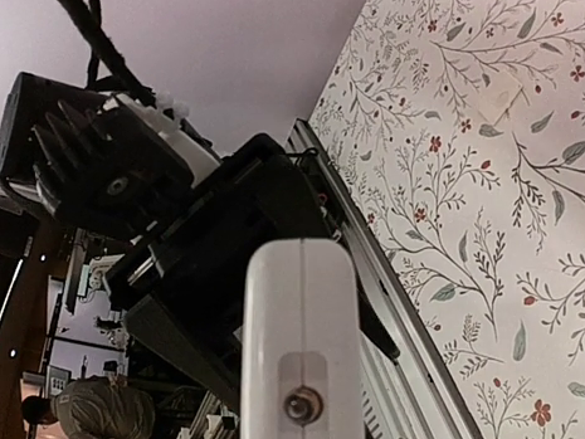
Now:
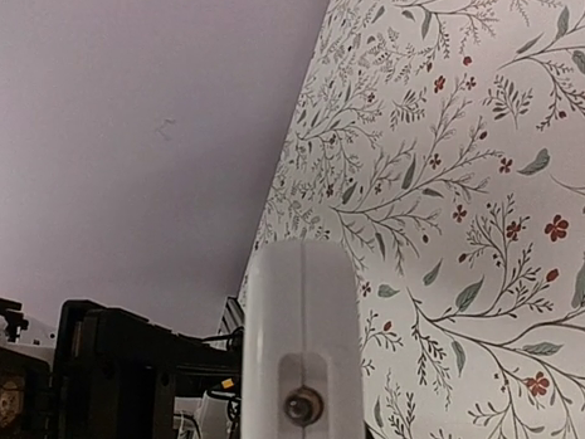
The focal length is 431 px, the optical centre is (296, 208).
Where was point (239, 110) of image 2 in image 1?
out of view
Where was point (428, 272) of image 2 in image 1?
[537, 120]
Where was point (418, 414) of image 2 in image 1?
[506, 254]
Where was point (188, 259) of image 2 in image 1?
[263, 76]
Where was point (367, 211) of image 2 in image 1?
[476, 52]
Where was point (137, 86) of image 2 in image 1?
out of view
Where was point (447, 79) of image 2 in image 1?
out of view
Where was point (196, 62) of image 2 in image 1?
out of view
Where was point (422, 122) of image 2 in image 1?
out of view
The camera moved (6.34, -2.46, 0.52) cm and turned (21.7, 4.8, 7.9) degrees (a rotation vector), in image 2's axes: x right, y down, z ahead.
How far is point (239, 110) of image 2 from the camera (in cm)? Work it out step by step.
In image 1: out of view, so can't triangulate
Estimated depth ≈ 76.4 cm
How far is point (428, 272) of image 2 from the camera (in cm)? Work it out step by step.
In image 1: (537, 120)
Lens distortion: too large to triangulate
Estimated depth ≈ 33.7 cm
